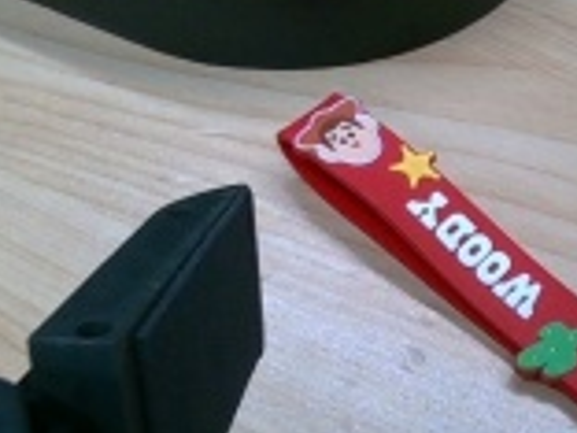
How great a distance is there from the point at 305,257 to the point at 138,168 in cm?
4.5

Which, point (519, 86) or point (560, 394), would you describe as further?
point (519, 86)

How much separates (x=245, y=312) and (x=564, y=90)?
126mm

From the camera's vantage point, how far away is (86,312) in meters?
0.07

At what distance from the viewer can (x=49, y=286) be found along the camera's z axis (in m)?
0.17

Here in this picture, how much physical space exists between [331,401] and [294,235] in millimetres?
39

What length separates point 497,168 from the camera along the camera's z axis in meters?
0.18

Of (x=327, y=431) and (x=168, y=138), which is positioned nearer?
(x=327, y=431)

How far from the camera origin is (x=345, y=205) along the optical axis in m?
0.17

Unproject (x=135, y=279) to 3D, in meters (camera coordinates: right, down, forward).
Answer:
(-0.014, 0.006, 0.080)

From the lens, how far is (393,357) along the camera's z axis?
15.3 cm

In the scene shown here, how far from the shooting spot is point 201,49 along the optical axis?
20.5 cm

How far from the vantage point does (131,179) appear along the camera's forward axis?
0.19m

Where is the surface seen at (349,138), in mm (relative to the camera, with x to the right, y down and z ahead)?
(13, -16, 168)

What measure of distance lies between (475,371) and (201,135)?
0.09 m

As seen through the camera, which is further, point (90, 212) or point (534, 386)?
point (90, 212)

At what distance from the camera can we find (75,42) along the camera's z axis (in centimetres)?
21.7
